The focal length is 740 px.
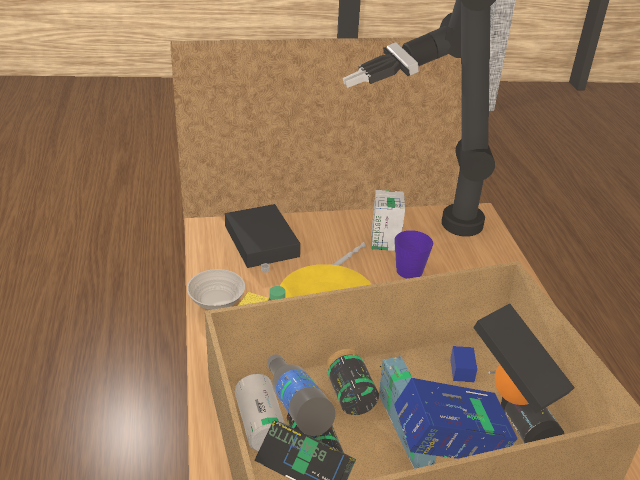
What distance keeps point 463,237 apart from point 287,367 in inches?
28.57

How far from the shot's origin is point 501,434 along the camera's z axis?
1114 mm

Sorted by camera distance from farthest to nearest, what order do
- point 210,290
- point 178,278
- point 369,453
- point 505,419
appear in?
1. point 178,278
2. point 210,290
3. point 369,453
4. point 505,419

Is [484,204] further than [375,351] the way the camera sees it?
Yes

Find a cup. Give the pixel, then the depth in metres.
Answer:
(412, 260), 1.583 metres

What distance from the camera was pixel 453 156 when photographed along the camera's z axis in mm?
2066

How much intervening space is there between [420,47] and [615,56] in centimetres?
310.2

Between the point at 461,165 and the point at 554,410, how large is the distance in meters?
0.587

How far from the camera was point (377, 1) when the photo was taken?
12.970 ft

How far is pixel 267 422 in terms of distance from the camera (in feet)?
3.917

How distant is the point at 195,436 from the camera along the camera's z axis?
4.103 ft

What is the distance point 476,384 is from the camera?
137.3cm

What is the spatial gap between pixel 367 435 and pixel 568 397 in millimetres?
358

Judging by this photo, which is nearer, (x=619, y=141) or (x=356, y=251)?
(x=356, y=251)

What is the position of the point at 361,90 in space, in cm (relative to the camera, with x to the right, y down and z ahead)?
(10.7, -38.5, 190.4)

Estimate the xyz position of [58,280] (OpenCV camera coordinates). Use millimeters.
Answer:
(-935, 145, 2645)

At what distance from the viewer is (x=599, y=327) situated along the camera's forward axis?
2.567 meters

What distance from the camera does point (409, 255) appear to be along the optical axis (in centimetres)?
157.5
